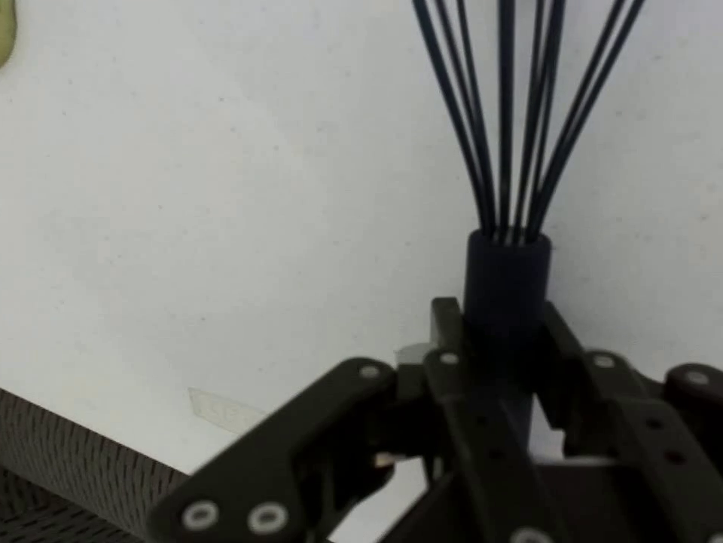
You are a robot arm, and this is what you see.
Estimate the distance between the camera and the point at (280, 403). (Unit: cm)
Around 24.2 centimeters.
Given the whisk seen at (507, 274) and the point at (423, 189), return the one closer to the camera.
Closer: the whisk seen at (507, 274)
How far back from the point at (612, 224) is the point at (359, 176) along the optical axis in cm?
Roughly 3.3 centimeters.
